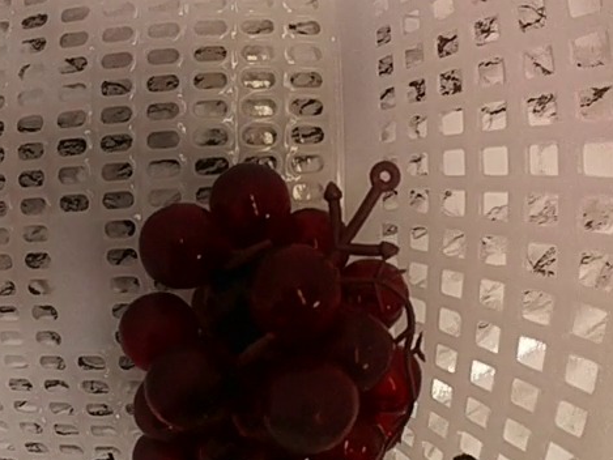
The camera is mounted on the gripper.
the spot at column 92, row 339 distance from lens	0.141 meters.
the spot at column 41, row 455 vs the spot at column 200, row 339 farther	The spot at column 41, row 455.
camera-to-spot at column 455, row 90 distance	0.103 meters.
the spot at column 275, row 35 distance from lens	0.141 meters.
